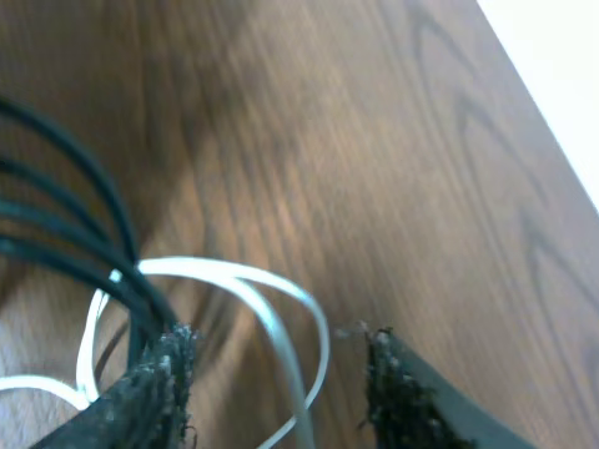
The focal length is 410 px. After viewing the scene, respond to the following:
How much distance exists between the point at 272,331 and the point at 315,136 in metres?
0.12

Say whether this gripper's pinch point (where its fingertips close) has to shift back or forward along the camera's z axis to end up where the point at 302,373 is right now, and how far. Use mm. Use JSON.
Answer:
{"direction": "forward", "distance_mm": 101}

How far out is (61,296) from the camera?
158 mm

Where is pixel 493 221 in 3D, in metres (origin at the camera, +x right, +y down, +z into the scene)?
(0.136, -0.002, 0.296)

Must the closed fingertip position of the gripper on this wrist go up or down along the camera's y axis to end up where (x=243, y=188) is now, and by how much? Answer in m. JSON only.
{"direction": "up", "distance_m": 0.053}

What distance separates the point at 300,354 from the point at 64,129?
15.4cm

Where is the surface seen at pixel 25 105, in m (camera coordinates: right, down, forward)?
(-0.125, -0.054, 0.174)

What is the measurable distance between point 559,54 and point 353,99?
0.21m

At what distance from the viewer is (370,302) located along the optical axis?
0.23 meters

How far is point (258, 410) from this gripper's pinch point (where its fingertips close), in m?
0.10

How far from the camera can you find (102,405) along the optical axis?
61 mm

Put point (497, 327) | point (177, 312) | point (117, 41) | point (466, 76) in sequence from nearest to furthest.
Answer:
point (177, 312) < point (117, 41) < point (497, 327) < point (466, 76)

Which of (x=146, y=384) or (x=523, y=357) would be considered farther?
(x=523, y=357)

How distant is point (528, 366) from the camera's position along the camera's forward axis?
265 millimetres

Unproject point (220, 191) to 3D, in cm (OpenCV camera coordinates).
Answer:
(-4.1, -1.7, 20.6)

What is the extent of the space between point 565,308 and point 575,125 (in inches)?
6.39

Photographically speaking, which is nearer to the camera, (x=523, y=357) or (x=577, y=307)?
(x=523, y=357)

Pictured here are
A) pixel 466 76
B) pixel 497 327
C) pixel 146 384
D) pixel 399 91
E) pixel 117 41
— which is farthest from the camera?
pixel 466 76

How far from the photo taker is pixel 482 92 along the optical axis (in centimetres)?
34.3

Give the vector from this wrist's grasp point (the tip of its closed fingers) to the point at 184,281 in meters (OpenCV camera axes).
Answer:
(-0.046, -0.008, 0.088)

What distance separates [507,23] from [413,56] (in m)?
0.13

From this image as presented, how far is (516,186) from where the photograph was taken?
32.2cm

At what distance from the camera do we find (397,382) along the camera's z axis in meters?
0.07

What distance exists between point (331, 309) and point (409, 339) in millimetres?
52

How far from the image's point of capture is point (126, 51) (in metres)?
0.21

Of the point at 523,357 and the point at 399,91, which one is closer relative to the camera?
the point at 523,357

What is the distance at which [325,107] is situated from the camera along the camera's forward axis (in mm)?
258
